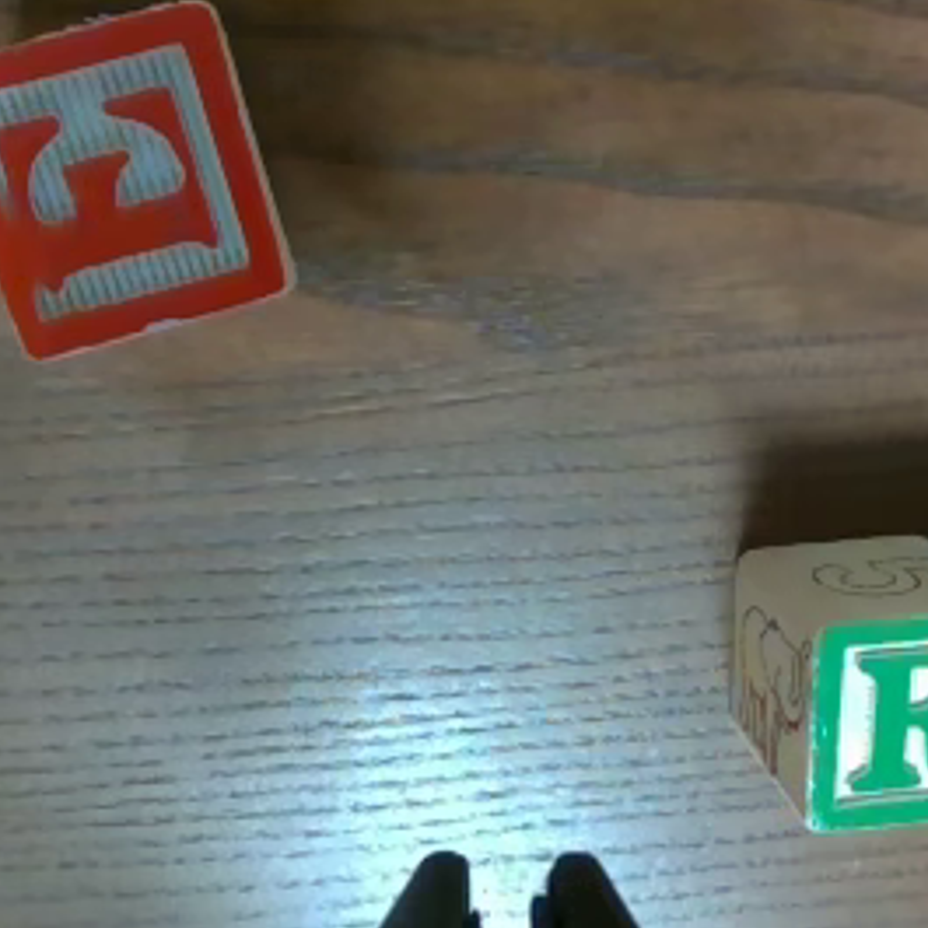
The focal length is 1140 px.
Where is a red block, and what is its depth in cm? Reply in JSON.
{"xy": [89, 117], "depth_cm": 11.2}
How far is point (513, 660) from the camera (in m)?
0.168
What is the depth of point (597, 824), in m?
0.177
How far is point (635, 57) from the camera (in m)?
0.146
